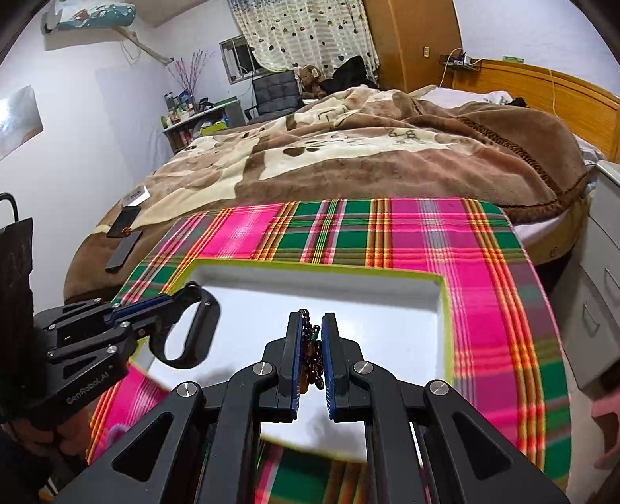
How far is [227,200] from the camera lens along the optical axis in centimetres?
61.6

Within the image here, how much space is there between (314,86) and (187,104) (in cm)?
136.2

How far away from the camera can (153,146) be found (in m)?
1.821

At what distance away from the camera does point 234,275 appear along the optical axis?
27.4 cm

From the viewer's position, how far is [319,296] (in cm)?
24.0

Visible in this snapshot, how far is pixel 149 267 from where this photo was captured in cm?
35.3

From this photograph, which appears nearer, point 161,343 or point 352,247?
point 161,343

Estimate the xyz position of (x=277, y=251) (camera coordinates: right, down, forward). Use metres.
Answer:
(-0.042, -0.001, 0.313)

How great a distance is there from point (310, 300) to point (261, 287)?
61 millimetres

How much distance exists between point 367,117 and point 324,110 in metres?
0.339

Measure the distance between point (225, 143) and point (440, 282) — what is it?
49.12 inches

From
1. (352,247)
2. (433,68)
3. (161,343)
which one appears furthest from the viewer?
(433,68)

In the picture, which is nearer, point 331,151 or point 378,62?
point 331,151

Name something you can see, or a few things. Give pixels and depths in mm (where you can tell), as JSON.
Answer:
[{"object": "box", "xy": [391, 306], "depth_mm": 214}, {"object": "dark beaded bracelet", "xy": [311, 350]}, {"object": "band", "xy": [200, 330]}]

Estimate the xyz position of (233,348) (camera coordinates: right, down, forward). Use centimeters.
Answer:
(-7.3, 9.1, 21.3)

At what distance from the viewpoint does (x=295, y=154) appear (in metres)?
0.736

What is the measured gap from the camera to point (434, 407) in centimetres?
5.5

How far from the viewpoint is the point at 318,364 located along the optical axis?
4.33 inches
